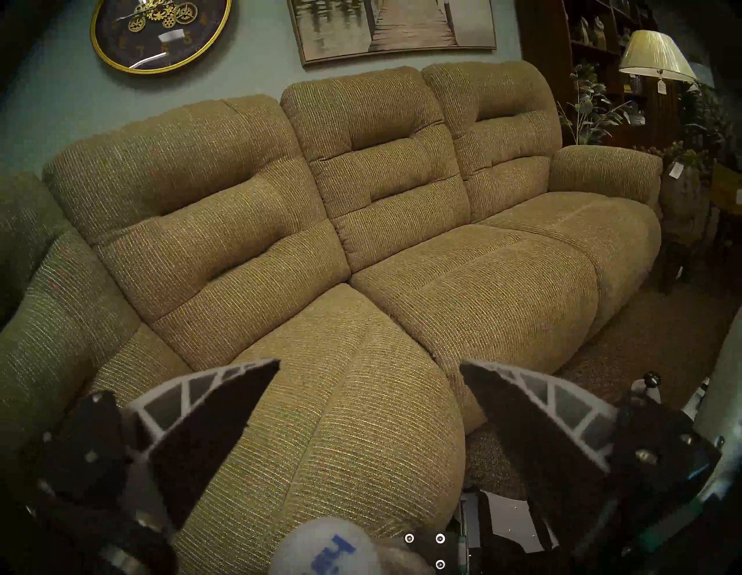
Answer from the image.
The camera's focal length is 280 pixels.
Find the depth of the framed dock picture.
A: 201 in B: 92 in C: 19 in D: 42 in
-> D
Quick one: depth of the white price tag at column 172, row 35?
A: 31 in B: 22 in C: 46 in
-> A
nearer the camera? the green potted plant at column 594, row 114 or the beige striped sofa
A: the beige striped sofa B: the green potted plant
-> A
